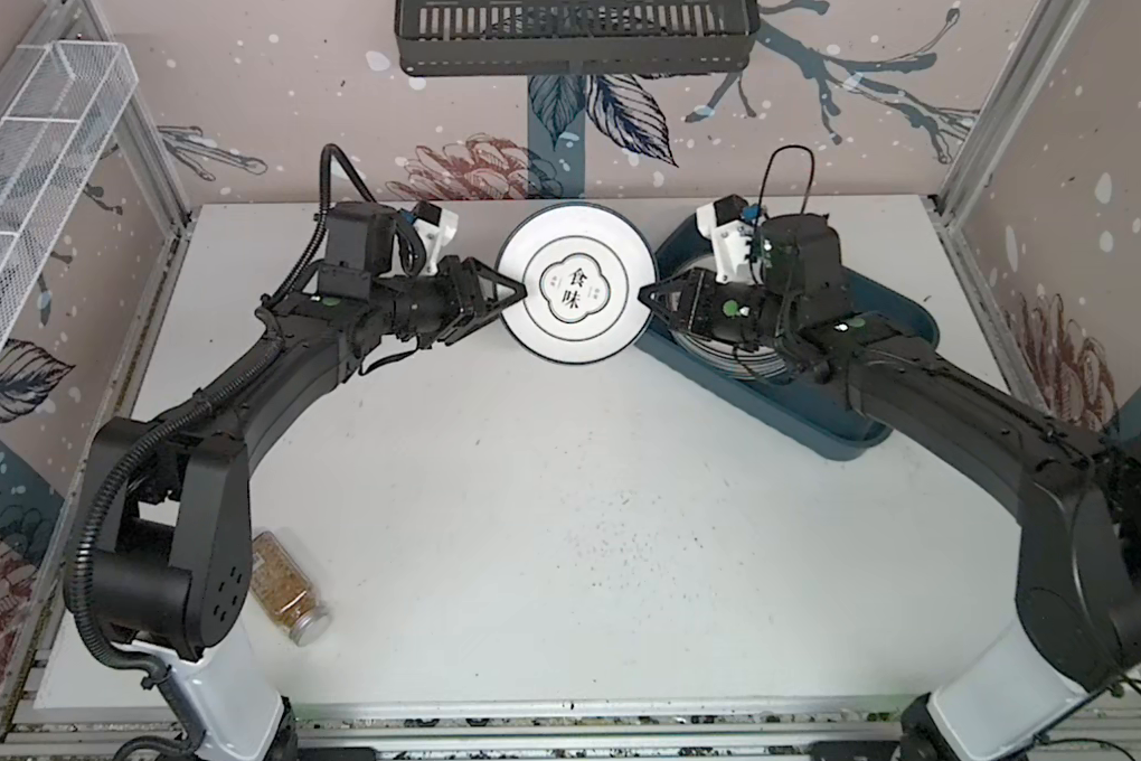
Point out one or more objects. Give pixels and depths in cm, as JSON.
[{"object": "spice jar with granules", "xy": [282, 590], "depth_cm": 82.3}, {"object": "black hanging wire basket", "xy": [459, 13], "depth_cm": 95.4}]
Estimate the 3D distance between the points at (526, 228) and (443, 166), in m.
0.364
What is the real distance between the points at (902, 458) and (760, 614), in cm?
26.8
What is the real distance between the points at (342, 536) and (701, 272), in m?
0.489
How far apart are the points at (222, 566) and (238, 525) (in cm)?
2.5
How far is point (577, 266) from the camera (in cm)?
89.7
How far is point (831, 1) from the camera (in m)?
1.026
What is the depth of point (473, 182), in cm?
124.5
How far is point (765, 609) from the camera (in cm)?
86.0
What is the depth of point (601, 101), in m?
1.145
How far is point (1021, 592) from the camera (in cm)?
49.8
